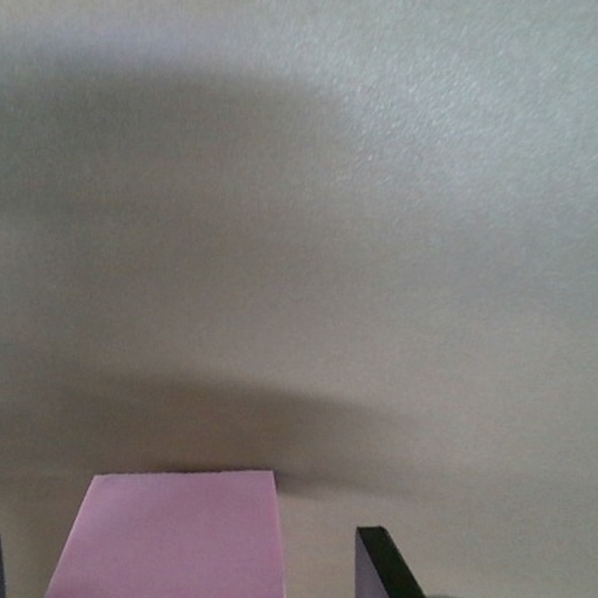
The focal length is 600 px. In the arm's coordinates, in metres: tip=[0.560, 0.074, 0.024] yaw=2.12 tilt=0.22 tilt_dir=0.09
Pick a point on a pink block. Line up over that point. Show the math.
Pink block: at (172, 580)
Where the gripper would land: (181, 536)
Offset right in the picture ≈ 0.001 m
Offset up in the picture ≈ 0.005 m (measured in the arm's xy plane; from this camera angle, the point appears below the landing spot)
Picture right, in the arm's axes = (cos(yaw), sin(yaw)) = (cos(2.12), sin(2.12)) = (-0.522, 0.853)
Picture up, in the arm's axes = (-sin(yaw), cos(yaw)) = (-0.853, -0.522)
Move = offset right × picture right + offset up × picture up = 0.001 × (-0.522, 0.853) + 0.005 × (-0.853, -0.522) = (-0.005, -0.002) m
Goal = tip + move = (0.560, 0.074) + (-0.005, -0.002) = (0.555, 0.072) m
Length of the move = √((-0.005)² + (-0.002)²) = 0.005 m
Lined up to begin with (within 0.02 m)? 0.005 < 0.02, so yes
